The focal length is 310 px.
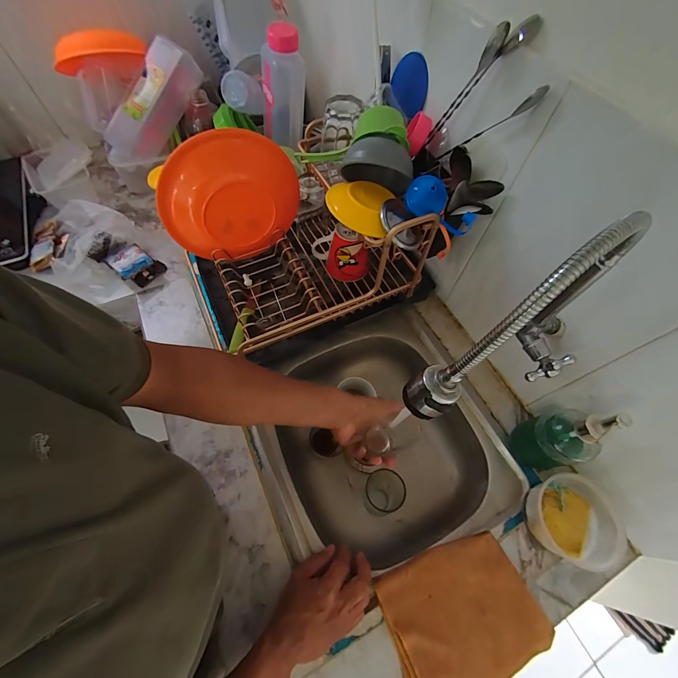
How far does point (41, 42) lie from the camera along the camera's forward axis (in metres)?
0.666

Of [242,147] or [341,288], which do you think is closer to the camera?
[242,147]

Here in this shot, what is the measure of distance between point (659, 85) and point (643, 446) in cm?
39.4

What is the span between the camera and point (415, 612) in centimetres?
41.4

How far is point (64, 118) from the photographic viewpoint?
0.740 metres

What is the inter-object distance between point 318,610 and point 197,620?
17.5cm

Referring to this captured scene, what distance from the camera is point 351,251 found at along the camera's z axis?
0.570 m

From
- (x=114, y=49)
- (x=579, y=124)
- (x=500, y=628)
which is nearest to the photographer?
(x=579, y=124)

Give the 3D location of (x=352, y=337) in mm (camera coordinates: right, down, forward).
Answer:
(27, -3, 636)

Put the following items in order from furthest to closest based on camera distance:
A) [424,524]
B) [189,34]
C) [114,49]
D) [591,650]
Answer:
[591,650], [189,34], [114,49], [424,524]

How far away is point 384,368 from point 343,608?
0.402m

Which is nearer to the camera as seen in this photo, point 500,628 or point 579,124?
point 579,124

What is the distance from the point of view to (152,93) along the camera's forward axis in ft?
2.132

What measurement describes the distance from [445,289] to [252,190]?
404mm

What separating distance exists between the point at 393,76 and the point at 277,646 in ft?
2.695

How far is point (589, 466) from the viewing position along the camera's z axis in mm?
469

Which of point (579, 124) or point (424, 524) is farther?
point (424, 524)

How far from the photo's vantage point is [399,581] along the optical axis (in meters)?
0.428

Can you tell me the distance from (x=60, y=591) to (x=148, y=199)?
32.70 inches

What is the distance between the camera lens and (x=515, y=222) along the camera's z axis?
0.458m

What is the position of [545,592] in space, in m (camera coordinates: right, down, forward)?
(0.288, 0.355, 0.440)

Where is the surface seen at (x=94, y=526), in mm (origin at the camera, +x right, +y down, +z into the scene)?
(-147, 113, 189)

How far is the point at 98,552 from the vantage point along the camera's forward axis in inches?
7.40
